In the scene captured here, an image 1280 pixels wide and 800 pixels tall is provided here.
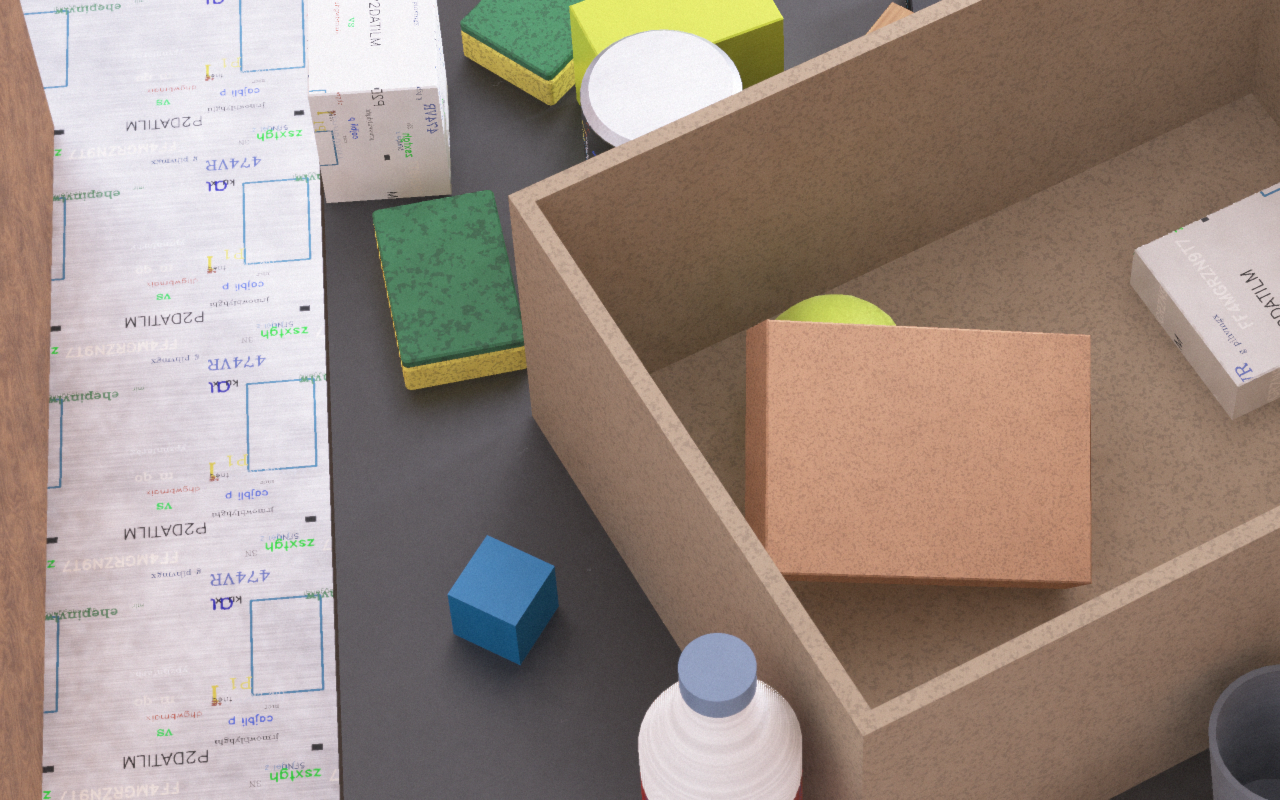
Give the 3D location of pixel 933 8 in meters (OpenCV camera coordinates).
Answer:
(0.129, -0.172, 1.620)

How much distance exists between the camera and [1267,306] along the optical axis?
169.3cm

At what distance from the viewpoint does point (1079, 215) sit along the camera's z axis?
1.76 metres

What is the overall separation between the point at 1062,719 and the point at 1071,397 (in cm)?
17.8

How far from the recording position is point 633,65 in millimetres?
1685

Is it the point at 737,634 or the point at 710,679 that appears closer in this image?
the point at 710,679

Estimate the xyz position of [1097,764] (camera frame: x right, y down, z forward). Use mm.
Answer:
(193, 154, 1556)

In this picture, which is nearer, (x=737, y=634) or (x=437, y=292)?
(x=737, y=634)

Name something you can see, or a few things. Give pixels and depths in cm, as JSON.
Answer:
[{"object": "cube", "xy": [503, 599], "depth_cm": 161.8}, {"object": "box", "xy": [378, 98], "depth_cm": 172.0}]

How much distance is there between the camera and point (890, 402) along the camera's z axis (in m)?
1.60

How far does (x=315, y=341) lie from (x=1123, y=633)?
1.18 meters

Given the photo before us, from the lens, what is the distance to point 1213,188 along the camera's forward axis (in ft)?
5.80

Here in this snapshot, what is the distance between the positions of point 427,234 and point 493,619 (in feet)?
0.71

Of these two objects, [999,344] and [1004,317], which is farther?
[1004,317]

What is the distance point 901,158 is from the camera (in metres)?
1.69

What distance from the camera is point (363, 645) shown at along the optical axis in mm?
1647

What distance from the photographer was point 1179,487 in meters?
1.67

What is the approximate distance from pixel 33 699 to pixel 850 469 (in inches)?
36.70
